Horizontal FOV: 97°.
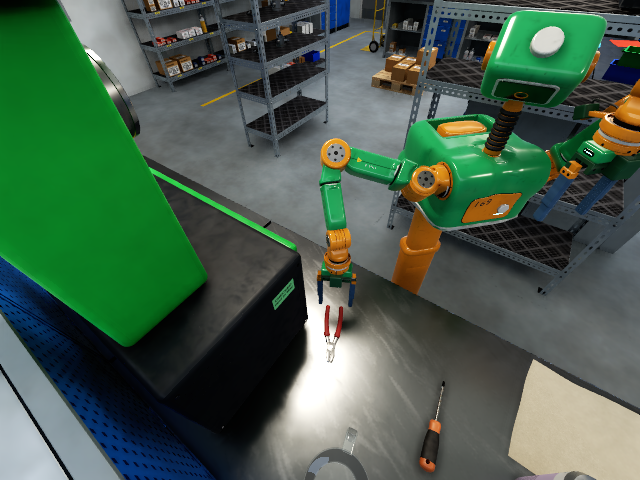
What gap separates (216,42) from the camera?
5201 mm

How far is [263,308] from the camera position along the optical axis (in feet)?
1.892

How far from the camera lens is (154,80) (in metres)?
4.590

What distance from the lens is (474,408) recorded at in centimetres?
70.2

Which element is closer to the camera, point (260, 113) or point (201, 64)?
point (260, 113)

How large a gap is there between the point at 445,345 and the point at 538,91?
2.098ft

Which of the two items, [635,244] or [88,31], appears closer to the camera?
[635,244]

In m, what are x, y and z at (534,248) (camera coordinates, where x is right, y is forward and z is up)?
(1.408, 1.870, -0.056)

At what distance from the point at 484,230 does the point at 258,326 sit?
6.264 feet

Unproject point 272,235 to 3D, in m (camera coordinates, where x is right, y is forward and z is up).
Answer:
(-0.112, 0.672, 0.011)

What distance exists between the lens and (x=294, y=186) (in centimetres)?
278.8

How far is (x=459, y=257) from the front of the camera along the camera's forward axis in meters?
2.150

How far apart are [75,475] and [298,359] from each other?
1.735 ft

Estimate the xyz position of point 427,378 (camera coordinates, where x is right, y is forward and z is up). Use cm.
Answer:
(28.3, 75.0, -36.5)

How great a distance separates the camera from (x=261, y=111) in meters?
3.944

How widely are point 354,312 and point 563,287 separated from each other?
1898 millimetres

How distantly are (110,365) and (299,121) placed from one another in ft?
9.719

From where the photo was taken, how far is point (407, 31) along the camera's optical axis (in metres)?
5.445

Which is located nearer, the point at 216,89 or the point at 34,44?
the point at 34,44

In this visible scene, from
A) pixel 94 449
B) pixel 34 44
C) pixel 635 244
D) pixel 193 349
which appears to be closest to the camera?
pixel 34 44

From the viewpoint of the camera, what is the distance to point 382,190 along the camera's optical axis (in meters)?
2.712

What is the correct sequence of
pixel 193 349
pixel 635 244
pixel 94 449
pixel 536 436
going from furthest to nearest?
pixel 635 244 → pixel 536 436 → pixel 193 349 → pixel 94 449

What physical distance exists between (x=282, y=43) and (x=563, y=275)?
118.49 inches
